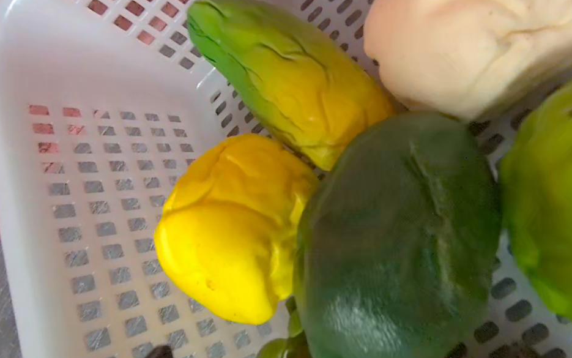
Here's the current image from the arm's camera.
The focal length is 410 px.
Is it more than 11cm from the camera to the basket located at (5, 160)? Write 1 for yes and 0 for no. 1
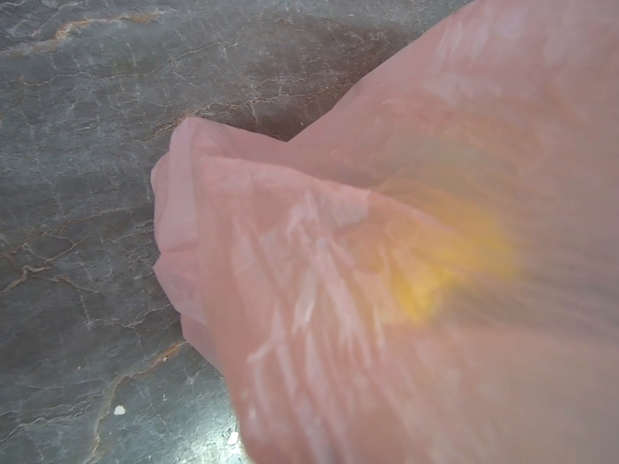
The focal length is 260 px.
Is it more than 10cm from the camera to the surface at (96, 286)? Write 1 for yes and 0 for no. 1
